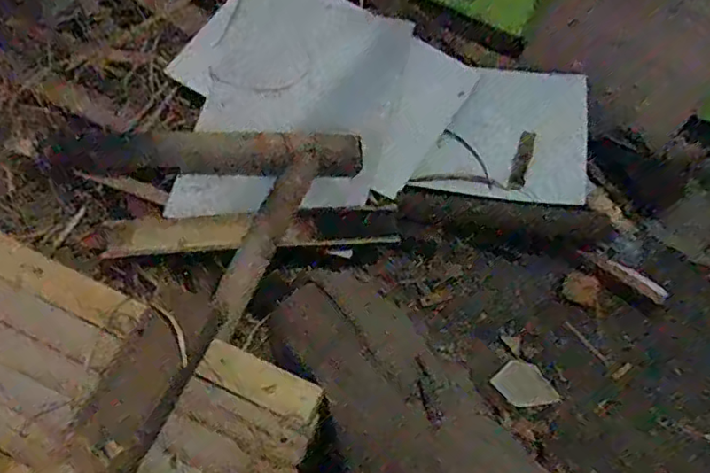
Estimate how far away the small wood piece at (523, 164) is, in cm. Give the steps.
Edges: (530, 132), (513, 190)
Physical size ≈ 10.9 cm
Apparent size = sqrt((530 - 513)^2 + (190 - 132)^2) = 60 px
Focal length ≈ 570 px
Distance = focal length * physical size / apparent size = 570 * 10.9 / 60 = 103.5 cm
